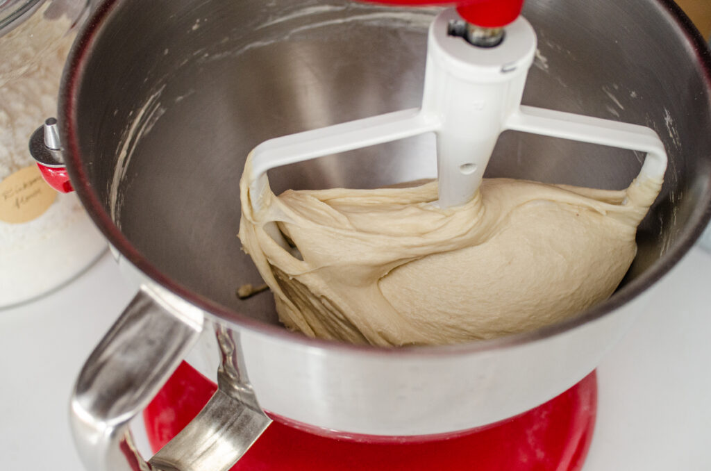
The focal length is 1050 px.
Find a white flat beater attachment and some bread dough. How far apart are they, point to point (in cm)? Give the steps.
White flat beater attachment: pixel (462, 117), depth: about 34.5 cm
Bread dough: pixel (441, 258), depth: about 41.0 cm
Difference in the image plane: about 4.8 cm
Depth difference = 41.0 - 34.5 = 6.5 cm
Total distance = sqrt(difference in the image plane^2 + depth difference^2) = sqrt(4.8^2 + 6.5^2) = 8.1 cm
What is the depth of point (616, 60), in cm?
41.0
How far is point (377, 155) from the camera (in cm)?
47.7
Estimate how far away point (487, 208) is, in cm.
40.9
